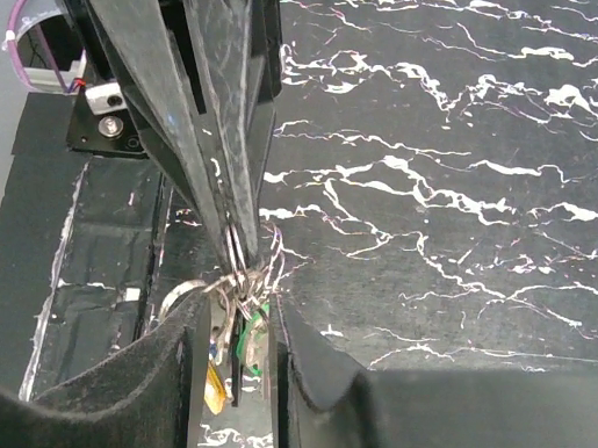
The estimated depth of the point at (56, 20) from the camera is 18 inches.
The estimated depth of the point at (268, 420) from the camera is 13 inches.
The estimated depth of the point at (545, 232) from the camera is 17 inches.
